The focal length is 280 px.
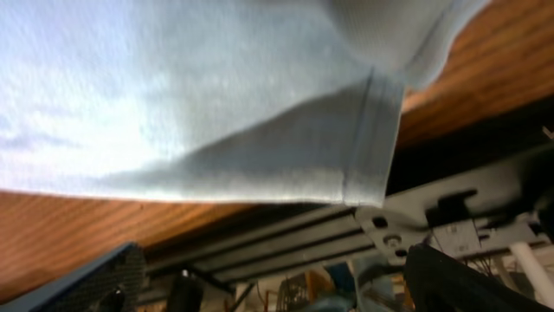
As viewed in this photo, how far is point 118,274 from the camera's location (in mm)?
80

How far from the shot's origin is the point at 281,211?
0.526 feet

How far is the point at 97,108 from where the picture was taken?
5.35 inches

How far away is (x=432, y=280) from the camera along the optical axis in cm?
8.1

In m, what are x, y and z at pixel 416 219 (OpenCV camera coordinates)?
(0.075, 0.034, 0.148)

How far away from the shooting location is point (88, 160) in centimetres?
16.1

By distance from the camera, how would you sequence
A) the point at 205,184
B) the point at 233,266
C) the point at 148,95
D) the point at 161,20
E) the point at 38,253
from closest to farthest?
the point at 161,20, the point at 148,95, the point at 205,184, the point at 233,266, the point at 38,253

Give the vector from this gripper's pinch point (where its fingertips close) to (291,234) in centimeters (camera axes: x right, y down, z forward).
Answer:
(1.0, 1.3, 7.3)

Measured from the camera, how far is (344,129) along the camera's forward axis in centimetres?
12.7

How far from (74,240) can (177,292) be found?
96 mm

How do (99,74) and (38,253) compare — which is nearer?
(99,74)

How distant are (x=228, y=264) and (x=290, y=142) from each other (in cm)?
11.3

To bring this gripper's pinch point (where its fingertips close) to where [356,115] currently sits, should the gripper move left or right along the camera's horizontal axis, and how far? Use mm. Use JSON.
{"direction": "right", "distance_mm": 36}

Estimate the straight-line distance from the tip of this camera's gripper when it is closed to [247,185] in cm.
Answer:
5.5

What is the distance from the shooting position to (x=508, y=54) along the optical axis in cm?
10.6

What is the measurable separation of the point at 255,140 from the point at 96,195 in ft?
0.386

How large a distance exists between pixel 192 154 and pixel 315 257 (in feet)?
0.341

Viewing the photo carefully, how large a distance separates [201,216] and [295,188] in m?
0.086

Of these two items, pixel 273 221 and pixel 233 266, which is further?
pixel 233 266

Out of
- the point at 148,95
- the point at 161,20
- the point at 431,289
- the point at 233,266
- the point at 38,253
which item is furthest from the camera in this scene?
the point at 38,253

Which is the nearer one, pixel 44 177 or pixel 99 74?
pixel 99 74

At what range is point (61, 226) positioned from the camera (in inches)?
8.40

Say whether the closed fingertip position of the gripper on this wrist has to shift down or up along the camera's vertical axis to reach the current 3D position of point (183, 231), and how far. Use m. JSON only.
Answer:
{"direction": "down", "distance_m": 0.022}

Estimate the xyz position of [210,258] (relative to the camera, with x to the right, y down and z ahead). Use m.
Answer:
(-0.044, 0.072, 0.194)

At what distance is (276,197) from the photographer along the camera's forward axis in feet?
0.464

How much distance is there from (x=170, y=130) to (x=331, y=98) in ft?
0.266

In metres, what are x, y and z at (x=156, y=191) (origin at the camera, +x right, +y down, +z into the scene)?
(-0.071, 0.022, 0.169)
